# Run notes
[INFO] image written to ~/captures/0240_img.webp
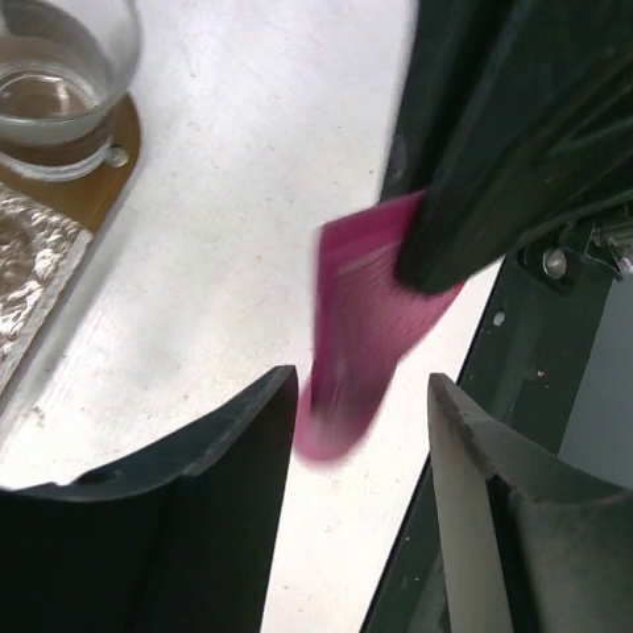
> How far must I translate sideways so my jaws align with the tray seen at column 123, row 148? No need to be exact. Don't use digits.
left fifteen centimetres
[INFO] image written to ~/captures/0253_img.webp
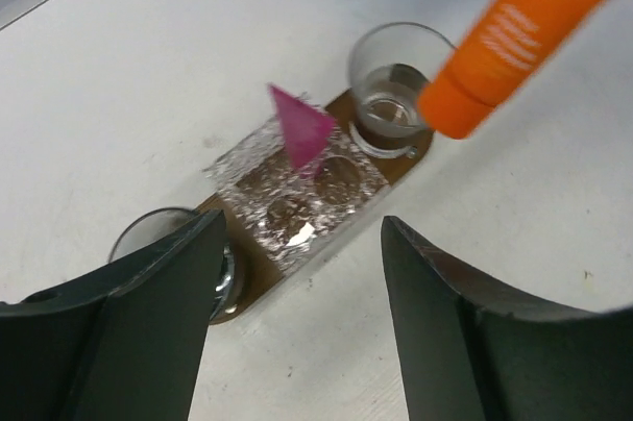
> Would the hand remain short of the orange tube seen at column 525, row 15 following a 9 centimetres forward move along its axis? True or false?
false
